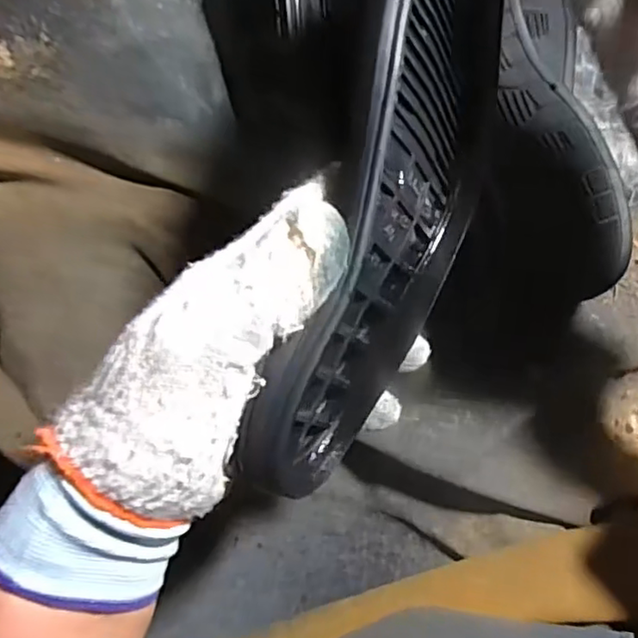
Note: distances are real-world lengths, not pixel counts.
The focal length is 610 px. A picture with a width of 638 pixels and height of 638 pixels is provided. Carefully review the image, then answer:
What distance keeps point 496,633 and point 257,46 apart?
1.185 feet

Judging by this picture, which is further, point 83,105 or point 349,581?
point 83,105

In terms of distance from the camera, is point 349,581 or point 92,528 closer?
point 92,528

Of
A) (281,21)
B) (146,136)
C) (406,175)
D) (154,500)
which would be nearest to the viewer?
(154,500)

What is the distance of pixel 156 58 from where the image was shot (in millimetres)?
454

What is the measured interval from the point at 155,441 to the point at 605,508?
0.31 m

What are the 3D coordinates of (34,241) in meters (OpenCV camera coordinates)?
(-0.176, -0.047, 0.445)

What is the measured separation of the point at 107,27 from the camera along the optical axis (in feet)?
1.52

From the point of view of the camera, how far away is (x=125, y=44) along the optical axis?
0.46 metres

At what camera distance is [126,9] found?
1.531ft

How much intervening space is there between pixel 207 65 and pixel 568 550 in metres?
0.40

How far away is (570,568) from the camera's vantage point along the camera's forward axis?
346 millimetres

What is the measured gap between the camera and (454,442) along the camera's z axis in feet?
1.25

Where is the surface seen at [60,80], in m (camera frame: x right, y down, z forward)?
(-0.164, -0.156, 0.463)

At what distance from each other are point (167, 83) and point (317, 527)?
1.052 ft

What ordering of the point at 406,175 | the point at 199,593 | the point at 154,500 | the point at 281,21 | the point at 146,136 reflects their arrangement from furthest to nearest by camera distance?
1. the point at 146,136
2. the point at 199,593
3. the point at 281,21
4. the point at 406,175
5. the point at 154,500

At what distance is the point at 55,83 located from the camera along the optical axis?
18.24 inches

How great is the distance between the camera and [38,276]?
44.0cm

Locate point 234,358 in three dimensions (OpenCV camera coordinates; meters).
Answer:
(-0.025, 0.014, 0.205)

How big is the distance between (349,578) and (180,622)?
4.36 inches

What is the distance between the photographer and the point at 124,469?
0.684ft

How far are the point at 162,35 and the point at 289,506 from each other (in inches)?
13.13

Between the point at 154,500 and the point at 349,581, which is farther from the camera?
the point at 349,581
